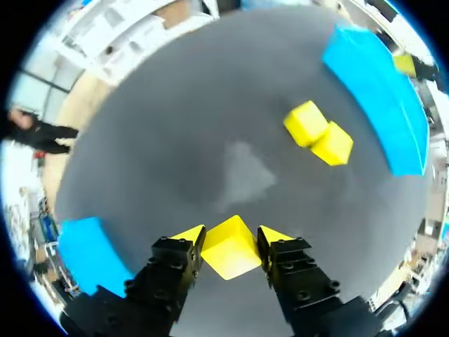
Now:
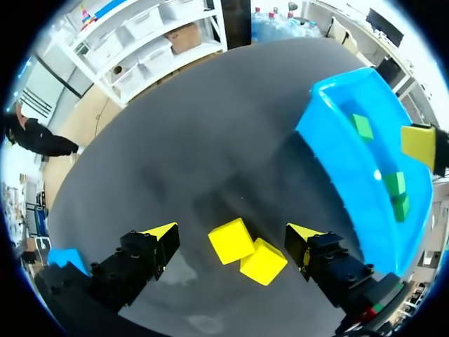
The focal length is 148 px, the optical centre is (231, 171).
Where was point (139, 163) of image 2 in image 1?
[192, 83]
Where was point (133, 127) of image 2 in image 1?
[175, 59]
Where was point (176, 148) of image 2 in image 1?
[234, 67]
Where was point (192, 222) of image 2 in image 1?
[265, 124]
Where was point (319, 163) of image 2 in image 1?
[344, 87]
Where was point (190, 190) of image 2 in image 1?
[257, 97]
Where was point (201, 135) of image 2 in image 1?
[255, 59]
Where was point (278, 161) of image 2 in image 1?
[318, 80]
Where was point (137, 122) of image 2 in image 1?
[180, 55]
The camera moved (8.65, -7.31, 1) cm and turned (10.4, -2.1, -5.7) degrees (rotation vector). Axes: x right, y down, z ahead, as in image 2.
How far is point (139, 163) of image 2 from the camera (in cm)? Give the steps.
Same point in image 1: (192, 83)
Lens distortion: too large to triangulate
Depth by eye: about 16.5 cm
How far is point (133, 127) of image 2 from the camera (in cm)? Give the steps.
Same point in image 1: (175, 59)
Lens distortion: too large to triangulate
Depth by eye: about 17.8 cm
